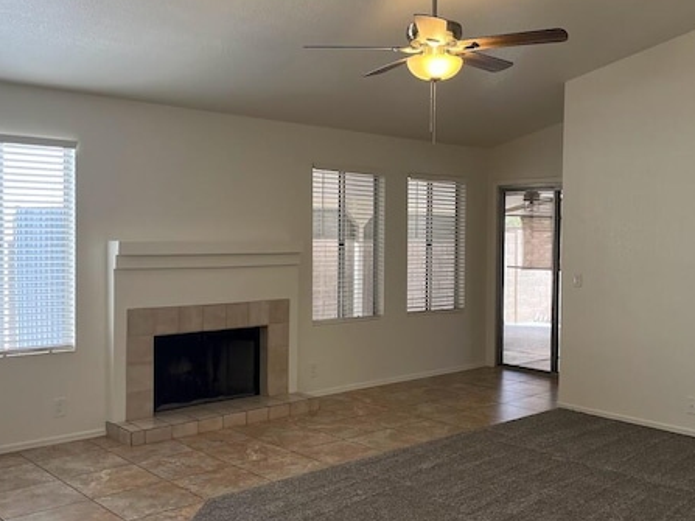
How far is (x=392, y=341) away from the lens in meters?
7.24

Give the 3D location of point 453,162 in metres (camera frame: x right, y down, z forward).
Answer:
(1.15, -1.06, 7.68)

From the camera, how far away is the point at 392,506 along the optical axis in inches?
151

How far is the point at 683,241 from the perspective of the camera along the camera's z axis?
513cm

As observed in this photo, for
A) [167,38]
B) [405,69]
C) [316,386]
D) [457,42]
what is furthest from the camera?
[316,386]

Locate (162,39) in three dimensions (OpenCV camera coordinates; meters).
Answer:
(-1.10, -1.32, 4.37)

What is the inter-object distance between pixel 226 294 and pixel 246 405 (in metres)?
0.91

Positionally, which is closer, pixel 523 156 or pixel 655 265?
pixel 655 265

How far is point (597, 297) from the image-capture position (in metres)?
5.68

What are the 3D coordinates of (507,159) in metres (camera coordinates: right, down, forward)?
(1.78, -1.12, 7.86)

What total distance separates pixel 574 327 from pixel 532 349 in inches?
83.0

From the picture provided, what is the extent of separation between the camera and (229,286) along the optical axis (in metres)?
5.88

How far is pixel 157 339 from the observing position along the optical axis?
5.72 meters

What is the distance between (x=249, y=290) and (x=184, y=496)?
220 centimetres

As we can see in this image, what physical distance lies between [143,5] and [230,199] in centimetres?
228

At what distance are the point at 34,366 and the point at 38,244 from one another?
2.73 ft

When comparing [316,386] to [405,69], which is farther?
[316,386]

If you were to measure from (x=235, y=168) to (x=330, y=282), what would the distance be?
144 cm

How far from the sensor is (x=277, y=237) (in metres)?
6.28

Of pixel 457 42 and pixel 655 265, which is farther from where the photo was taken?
pixel 655 265

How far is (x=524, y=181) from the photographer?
768 centimetres

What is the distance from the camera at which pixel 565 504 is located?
150 inches

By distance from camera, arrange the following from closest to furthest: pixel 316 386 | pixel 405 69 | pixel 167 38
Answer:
pixel 167 38
pixel 405 69
pixel 316 386
